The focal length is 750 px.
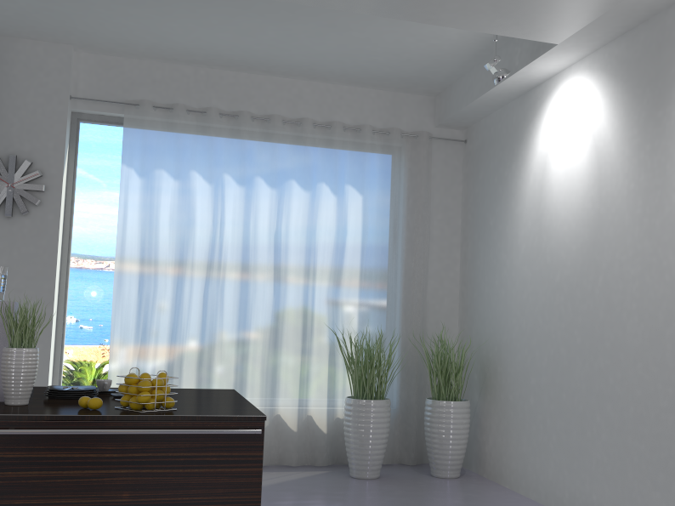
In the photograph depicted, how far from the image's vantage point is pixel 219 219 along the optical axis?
6656 mm

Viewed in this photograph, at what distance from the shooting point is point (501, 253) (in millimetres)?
6384

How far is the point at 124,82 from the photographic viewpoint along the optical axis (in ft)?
21.8

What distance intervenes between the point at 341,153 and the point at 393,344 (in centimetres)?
181

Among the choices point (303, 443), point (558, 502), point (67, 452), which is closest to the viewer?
point (67, 452)

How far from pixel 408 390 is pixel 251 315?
5.28 ft

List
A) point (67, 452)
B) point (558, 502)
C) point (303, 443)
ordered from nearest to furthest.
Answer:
1. point (67, 452)
2. point (558, 502)
3. point (303, 443)

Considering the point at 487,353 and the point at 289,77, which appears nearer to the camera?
the point at 487,353

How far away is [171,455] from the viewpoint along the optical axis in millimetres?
3105

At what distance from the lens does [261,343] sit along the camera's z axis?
261 inches

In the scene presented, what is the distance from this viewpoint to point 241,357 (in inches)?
259

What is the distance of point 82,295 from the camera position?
652 cm

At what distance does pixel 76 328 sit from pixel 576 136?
4.35 m

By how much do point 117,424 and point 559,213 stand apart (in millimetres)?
3624

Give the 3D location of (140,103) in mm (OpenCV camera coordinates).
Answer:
(-1688, -1284, 6561)

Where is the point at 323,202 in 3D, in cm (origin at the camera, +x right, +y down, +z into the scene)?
(-13, -46, 692)

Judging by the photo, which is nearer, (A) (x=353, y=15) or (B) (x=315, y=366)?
(A) (x=353, y=15)

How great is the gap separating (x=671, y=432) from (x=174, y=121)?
4627 mm

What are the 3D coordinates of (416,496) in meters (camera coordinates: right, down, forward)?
(0.59, 1.82, 5.60)

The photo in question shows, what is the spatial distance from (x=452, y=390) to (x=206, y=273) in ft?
7.65

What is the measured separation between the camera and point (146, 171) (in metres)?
6.51

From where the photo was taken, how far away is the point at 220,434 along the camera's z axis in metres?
3.12

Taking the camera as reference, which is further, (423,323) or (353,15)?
(423,323)
